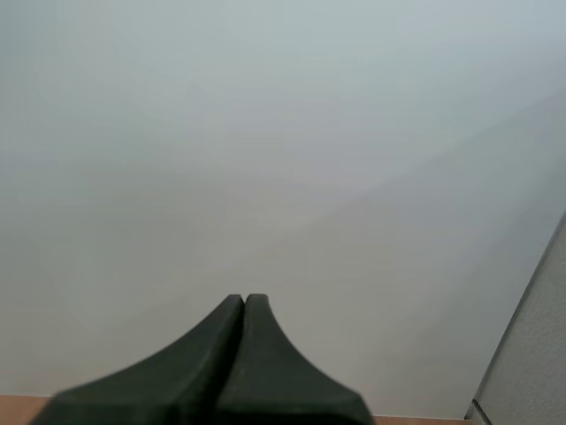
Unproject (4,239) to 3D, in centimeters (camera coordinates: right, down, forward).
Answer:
(-39.1, 3.3, 47.3)

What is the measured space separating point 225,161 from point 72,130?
19.2 cm

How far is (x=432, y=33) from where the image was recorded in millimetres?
385

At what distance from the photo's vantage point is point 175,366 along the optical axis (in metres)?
0.064

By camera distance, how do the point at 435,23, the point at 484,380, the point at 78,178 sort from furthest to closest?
1. the point at 484,380
2. the point at 78,178
3. the point at 435,23

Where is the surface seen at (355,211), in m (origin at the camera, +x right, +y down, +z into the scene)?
(0.096, -0.007, 0.470)

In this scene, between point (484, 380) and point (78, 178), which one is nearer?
point (78, 178)

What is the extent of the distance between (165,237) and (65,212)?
136mm

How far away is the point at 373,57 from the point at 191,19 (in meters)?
0.209

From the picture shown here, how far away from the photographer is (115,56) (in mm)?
386

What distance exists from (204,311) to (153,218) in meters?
0.165

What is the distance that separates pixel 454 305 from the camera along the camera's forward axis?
0.538m

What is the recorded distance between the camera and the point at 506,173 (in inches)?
17.97

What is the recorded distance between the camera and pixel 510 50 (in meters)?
0.395

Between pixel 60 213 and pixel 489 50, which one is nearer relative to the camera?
pixel 489 50

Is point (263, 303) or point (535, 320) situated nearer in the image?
point (263, 303)

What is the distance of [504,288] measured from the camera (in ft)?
1.733

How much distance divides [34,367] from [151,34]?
55.7cm

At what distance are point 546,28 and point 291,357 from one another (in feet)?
1.630

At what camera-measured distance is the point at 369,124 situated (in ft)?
1.397

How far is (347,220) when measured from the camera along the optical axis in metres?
0.475

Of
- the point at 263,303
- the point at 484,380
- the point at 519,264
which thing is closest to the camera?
the point at 263,303

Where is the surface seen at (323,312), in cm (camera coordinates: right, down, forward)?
(5.9, 14.9, 53.4)
